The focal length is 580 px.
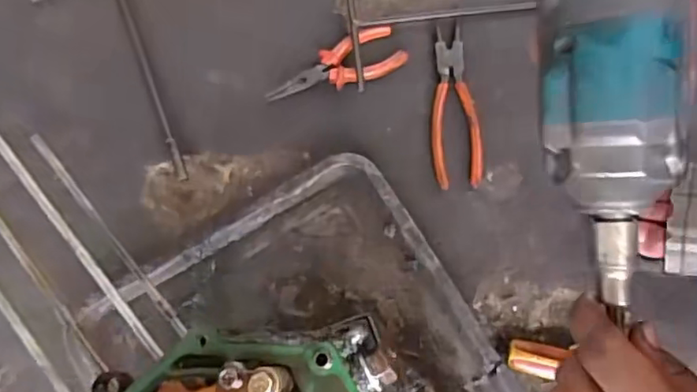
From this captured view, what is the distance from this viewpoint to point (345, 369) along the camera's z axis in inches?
10.70

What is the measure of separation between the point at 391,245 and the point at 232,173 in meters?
0.194

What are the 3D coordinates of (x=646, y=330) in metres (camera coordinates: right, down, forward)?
(0.135, 0.061, 0.252)

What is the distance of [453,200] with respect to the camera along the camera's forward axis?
2.024 ft

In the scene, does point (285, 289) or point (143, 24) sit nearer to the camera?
point (285, 289)

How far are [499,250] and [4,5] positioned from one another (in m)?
0.637

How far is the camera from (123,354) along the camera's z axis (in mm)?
595

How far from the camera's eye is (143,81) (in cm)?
68.8

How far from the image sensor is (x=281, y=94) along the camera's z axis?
65.6cm

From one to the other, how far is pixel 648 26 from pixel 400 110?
0.433 m

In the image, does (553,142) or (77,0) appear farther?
(77,0)

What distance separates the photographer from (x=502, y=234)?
1.951 ft

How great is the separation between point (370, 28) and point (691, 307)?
44.6 centimetres

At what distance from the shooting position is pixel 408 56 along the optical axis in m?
0.653

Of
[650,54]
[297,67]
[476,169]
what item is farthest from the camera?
[297,67]

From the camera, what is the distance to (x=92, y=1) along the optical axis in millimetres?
719

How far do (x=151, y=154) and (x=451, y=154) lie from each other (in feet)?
1.095

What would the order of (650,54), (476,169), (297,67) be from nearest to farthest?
(650,54), (476,169), (297,67)

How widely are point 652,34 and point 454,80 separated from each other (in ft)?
1.395

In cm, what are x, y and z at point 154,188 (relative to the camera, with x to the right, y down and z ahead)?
(-21.0, -0.8, 66.7)

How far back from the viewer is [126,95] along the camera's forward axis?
2.242ft

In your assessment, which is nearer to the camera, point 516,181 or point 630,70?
point 630,70

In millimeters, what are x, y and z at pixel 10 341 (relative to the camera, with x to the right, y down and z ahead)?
(-346, 151, 645)
